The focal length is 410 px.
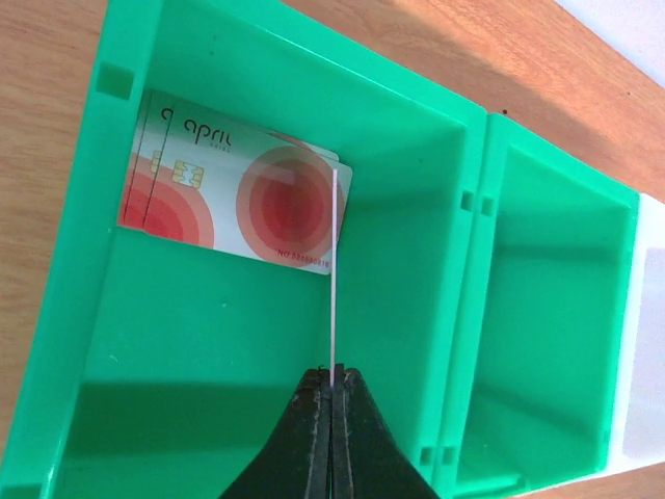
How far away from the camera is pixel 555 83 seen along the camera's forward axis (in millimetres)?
296

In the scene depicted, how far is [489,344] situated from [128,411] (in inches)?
8.03

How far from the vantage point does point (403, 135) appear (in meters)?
0.157

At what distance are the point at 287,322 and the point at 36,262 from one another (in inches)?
4.06

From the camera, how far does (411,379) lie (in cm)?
14.2

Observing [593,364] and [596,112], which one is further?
[596,112]

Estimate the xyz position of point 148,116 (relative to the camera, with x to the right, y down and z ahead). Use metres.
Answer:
(-0.069, -0.049, 0.154)

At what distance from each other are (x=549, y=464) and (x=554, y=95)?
0.807 feet

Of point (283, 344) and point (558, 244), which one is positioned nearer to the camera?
point (283, 344)

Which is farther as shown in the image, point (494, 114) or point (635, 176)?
point (635, 176)

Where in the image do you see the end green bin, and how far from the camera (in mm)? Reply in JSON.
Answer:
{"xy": [105, 77], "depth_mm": 87}

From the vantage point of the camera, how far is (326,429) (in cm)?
7.2

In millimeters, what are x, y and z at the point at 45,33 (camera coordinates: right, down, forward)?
(-102, -76, 144)

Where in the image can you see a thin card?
(335, 280)

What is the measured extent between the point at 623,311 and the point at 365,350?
0.137 meters

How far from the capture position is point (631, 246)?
8.00 inches

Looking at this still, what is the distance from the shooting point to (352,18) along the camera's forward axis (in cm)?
20.8

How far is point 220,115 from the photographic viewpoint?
16.8cm

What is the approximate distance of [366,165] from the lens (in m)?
0.192
